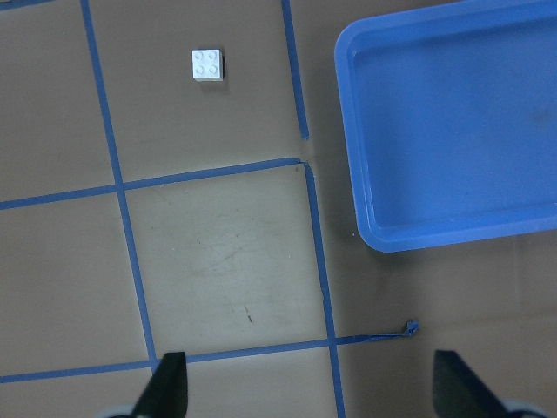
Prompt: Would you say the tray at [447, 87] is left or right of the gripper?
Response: Right

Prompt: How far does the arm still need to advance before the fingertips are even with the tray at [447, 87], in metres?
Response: 0.335 m

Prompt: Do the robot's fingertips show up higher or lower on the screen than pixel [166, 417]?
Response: Higher

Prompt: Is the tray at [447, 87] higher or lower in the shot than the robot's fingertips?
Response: Higher

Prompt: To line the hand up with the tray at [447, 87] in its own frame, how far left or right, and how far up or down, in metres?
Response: 0.186 m to the right / 0.169 m up

